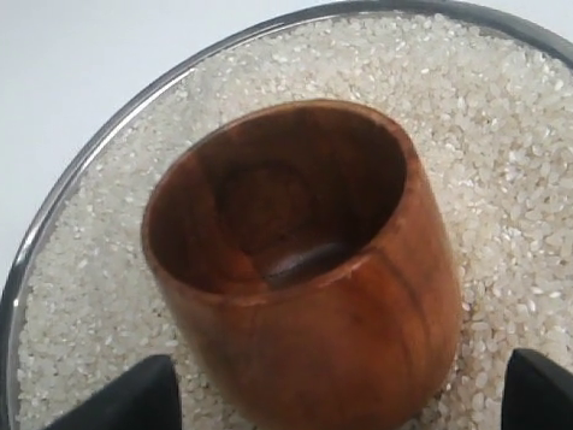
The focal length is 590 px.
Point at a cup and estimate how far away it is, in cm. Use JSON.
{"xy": [296, 246], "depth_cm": 18.6}
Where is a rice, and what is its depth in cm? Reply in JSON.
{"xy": [542, 183], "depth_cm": 18.5}
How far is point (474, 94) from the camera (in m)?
0.205
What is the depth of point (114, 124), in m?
0.248
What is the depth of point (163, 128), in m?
0.239
